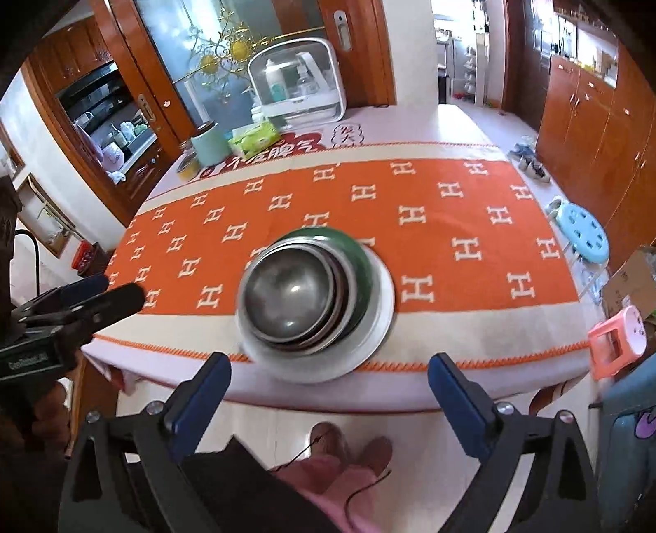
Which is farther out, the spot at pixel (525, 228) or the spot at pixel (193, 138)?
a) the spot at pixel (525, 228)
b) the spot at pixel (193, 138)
b)
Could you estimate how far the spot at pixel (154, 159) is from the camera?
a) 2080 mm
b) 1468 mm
b)
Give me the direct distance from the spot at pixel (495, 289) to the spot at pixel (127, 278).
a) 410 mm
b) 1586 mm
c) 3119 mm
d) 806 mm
d)
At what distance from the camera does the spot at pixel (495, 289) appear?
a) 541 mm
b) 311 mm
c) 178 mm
b)
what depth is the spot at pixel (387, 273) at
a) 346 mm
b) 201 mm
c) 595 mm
a)
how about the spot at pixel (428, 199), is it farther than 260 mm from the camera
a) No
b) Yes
b)
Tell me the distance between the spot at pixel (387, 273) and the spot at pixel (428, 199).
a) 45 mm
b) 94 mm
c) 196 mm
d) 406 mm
c)
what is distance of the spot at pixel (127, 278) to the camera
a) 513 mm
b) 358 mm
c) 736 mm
a)
